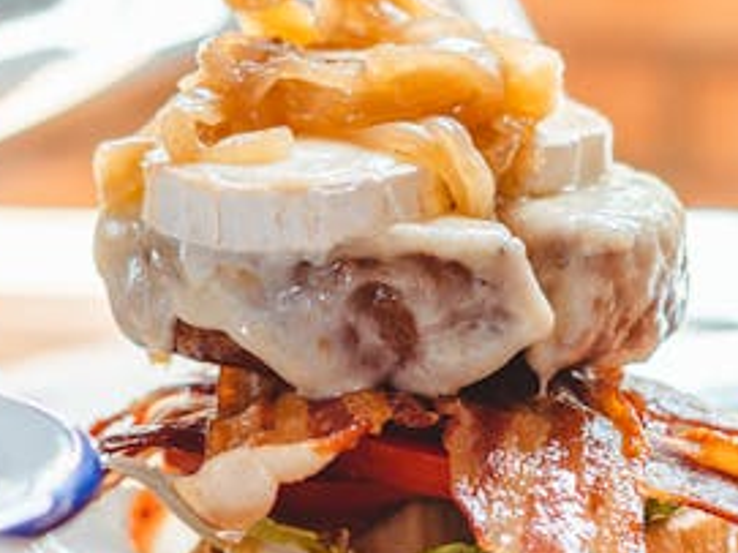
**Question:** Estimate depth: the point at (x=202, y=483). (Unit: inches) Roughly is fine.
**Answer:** 37 in

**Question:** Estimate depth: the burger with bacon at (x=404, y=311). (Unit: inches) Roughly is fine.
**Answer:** 37 in

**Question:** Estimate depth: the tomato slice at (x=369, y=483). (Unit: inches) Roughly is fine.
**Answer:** 38 in

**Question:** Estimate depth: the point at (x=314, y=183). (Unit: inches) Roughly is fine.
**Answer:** 36 in

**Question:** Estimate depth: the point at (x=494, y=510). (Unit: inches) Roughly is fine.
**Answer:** 37 in

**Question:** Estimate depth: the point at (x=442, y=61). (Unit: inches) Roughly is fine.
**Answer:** 38 in

